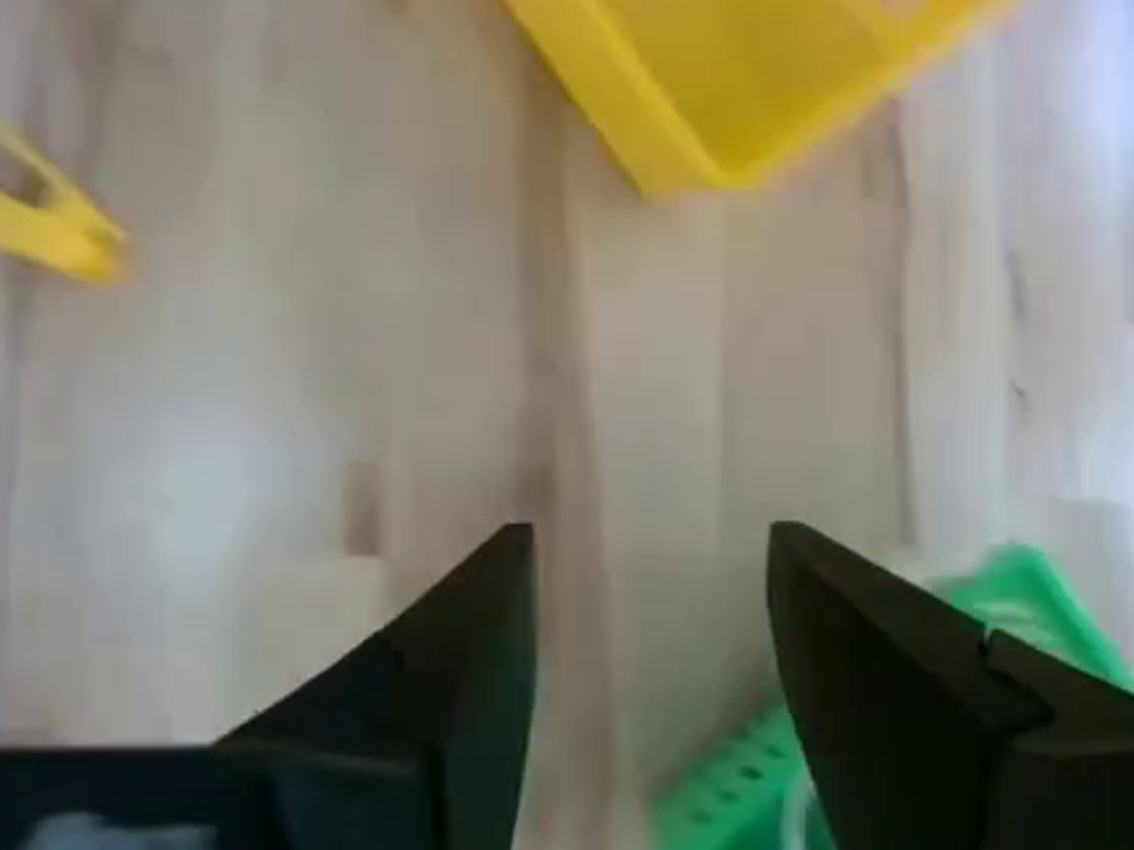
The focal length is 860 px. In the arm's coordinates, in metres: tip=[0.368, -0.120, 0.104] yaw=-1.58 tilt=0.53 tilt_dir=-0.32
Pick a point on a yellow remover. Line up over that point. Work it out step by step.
Yellow remover: pixel (24, 211)
Spot straight below the gripper: (553, 559)
Offset right in the image ≈ -0.121 m
Offset up in the image ≈ 0.074 m
Image right, in the arm's axes = (cos(yaw), sin(yaw)) = (cos(-1.58), sin(-1.58)) = (-0.009, -1.000)
Image up, in the arm's axes = (-sin(yaw), cos(yaw)) = (1.000, -0.009)
Move = offset right × image right + offset up × image up = -0.121 × (-0.009, -1.000) + 0.074 × (1.000, -0.009) = (0.075, 0.120) m
Target = tip + move = (0.368, -0.120) + (0.075, 0.120) = (0.443, 0.000) m
Length of the move = √(0.075² + 0.120²) = 0.142 m
Already lined up (within 0.02 m)? 0.142 ≥ 0.02, so no
